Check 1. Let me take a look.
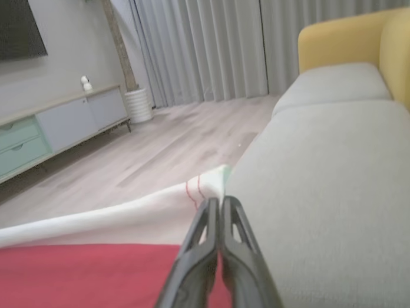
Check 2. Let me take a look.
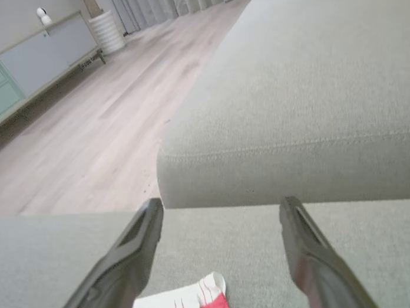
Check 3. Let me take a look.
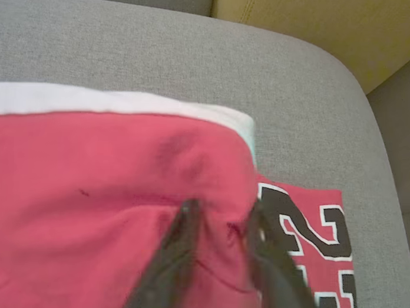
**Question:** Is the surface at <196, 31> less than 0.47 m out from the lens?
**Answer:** yep

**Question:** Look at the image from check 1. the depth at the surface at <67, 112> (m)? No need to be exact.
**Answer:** From the look of it, the surface at <67, 112> is 2.5 m from the camera.

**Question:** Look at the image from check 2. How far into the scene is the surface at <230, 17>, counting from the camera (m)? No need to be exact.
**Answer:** In camera coordinates, the surface at <230, 17> has a depth of 2.7 m.

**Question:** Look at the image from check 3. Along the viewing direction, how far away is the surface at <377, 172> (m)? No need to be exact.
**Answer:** The estimated depth of the surface at <377, 172> from the camera is 0.3 m.

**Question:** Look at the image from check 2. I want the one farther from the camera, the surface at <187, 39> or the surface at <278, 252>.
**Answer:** Between the surface at <187, 39> and the surface at <278, 252>, the more distant from the lens is the surface at <187, 39>.

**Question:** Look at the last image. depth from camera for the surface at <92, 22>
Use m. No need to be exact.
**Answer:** Relative to the camera, the surface at <92, 22> sits at a depth of 0.3 m.

